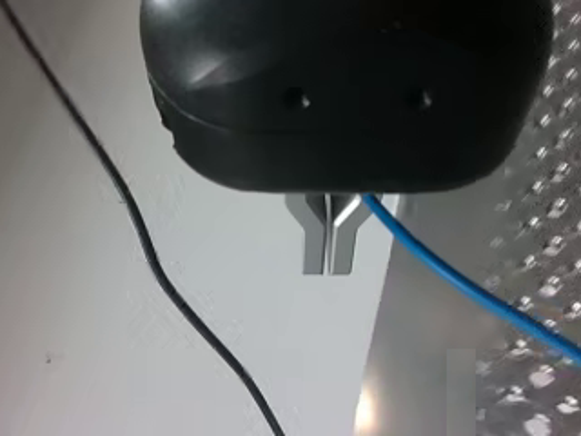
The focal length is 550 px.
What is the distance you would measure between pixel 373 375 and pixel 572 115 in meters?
0.17

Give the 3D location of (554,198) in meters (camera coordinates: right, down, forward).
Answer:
(0.125, -0.009, 0.263)

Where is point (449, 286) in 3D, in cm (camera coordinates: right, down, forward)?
(7.5, 3.2, 25.9)

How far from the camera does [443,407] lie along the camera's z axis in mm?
232

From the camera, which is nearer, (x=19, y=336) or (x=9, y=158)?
(x=19, y=336)

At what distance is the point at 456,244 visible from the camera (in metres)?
0.27

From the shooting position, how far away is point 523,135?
28.6 centimetres

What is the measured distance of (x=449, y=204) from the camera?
0.28m

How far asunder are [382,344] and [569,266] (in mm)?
89

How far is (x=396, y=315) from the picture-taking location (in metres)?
0.26

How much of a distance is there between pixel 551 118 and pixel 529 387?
0.456 ft

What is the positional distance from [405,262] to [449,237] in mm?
25

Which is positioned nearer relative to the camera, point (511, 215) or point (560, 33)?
point (511, 215)

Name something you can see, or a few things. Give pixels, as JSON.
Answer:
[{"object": "blue cable", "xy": [474, 295]}]

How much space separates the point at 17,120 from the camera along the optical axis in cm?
144.4

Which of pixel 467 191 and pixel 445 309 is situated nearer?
pixel 445 309

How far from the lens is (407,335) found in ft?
0.83

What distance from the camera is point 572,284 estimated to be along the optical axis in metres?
0.24
